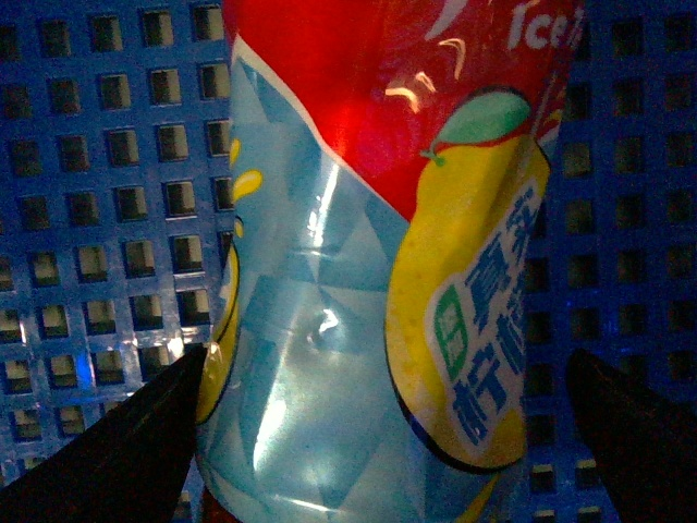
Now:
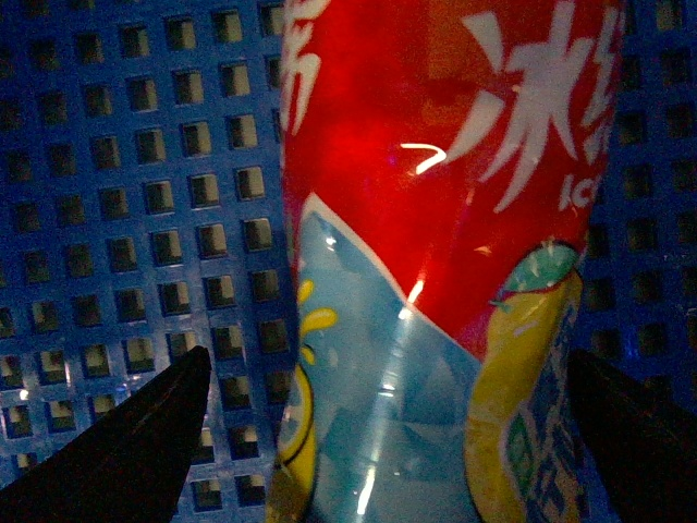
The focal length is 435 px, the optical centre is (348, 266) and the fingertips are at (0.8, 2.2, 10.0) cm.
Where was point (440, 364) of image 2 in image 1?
[362, 221]
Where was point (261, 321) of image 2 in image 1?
[222, 232]
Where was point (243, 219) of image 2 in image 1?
[206, 120]
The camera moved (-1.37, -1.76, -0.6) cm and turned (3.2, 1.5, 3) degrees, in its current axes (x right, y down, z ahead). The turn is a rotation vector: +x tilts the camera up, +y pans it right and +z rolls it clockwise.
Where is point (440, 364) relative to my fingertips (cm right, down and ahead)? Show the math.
Match in image 1: (362, 221)
Lens distortion: small
Corrected for the turn = (362, 221) rotated by (-3.2, -1.5, -3) degrees = (349, 245)
Shift in y = 245 − 364 = -119 px
Pixels from centre = 245 − 266 = -21 px
Depth = (focal length × move down − pixels from centre × move ahead) ÷ shift = (435 × (-1.76) − (-21) × (-0.6)) ÷ (-119) = (-765.6 − 12.6) ÷ (-119) = -778.2 ÷ (-119) = 6.5 cm
Right of the camera = (x − centre x) × depth ÷ focal length = (440 − 348) × 6.5 ÷ 435 = 1.4 cm
Down from the camera = (y − centre y) × depth ÷ focal length = (364 − 266) × 6.5 ÷ 435 = 1.5 cm
From the fingertips = (right, down, depth) − fingertips = (1.4, 1.5, 6.5) − (0.8, 2.2, 10.0) = (0.6, -0.7, -3.5) cm
Between the fingers? no
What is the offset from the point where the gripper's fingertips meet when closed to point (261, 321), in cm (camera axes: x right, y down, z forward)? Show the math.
Match in image 1: (222, 232)
Lens distortion: small
Corrected for the turn = (222, 232) rotated by (-3.2, -1.5, -3) degrees = (209, 263)
Shift in y = 263 − 321 = -58 px
Pixels from centre = 263 − 266 = -3 px
Depth = (focal length × move down − pixels from centre × move ahead) ÷ shift = (435 × (-1.76) − (-3) × (-0.6)) ÷ (-58) = (-765.6 − 1.8) ÷ (-58) = -767.4 ÷ (-58) = 13.2 cm
Right of the camera = (x − centre x) × depth ÷ focal length = (261 − 348) × 13.2 ÷ 435 = -2.6 cm
Down from the camera = (y − centre y) × depth ÷ focal length = (321 − 266) × 13.2 ÷ 435 = 1.7 cm
From the fingertips = (right, down, depth) − fingertips = (-2.6, 1.7, 13.2) − (0.8, 2.2, 10.0) = (-3.4, -0.5, 3.2) cm
Between the fingers? no
